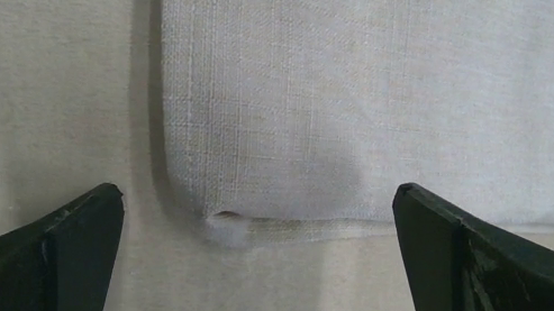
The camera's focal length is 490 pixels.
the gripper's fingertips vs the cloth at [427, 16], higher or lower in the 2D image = lower
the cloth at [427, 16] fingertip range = 3.9 inches
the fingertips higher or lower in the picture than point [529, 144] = lower
